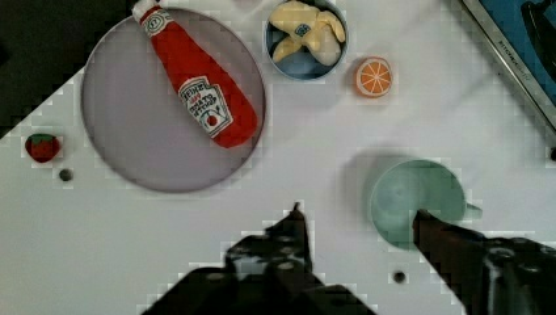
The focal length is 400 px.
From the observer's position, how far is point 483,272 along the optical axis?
0.126m

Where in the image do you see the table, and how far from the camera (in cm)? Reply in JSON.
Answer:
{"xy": [163, 222], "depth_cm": 57.7}

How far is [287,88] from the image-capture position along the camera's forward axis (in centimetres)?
58.0

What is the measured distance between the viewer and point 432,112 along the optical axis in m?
0.583

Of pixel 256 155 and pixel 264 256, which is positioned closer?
pixel 264 256

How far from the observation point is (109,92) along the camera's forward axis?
0.556 meters

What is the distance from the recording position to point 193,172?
0.566m

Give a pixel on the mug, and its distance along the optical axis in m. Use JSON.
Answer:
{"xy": [416, 200], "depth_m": 0.571}

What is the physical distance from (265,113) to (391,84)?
0.181 m

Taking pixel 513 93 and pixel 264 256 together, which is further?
pixel 513 93

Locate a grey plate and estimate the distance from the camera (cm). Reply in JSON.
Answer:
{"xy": [123, 124], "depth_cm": 57.0}

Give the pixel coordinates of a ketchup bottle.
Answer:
(202,84)

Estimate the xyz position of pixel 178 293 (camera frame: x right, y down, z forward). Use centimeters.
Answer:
(-2.5, 3.3, 9.7)

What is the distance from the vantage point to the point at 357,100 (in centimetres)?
58.3

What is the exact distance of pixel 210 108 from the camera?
0.505 meters

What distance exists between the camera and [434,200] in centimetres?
56.5

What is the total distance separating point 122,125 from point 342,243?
35.2cm

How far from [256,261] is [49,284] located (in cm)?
58.7

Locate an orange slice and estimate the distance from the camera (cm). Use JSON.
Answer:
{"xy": [374, 76], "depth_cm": 56.7}

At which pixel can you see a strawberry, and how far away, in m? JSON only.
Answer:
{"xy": [42, 148], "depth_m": 0.554}

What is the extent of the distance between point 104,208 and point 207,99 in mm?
228

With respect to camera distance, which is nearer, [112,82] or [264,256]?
[264,256]

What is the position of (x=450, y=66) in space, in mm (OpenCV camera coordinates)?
(237, -125, 584)
